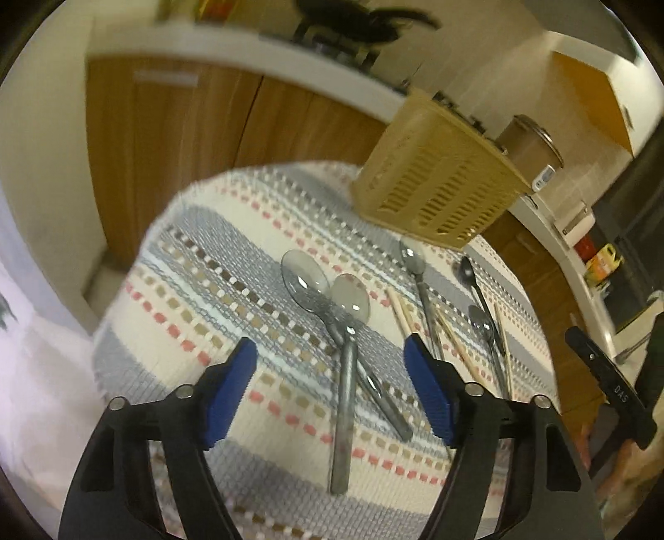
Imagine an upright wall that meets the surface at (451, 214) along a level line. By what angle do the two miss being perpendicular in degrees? approx. 88°
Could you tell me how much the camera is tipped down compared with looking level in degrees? approx. 47°
